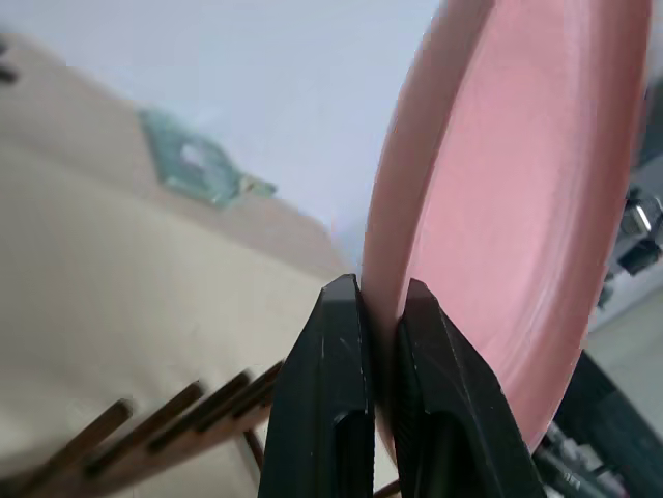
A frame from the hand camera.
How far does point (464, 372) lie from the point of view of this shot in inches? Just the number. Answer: 2.6
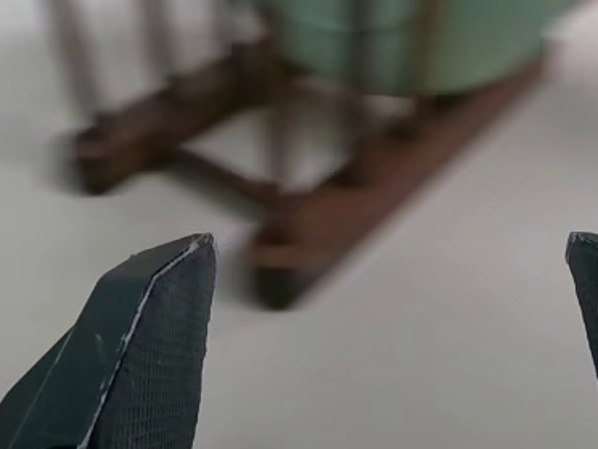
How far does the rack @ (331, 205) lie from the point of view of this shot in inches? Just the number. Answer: 8.7
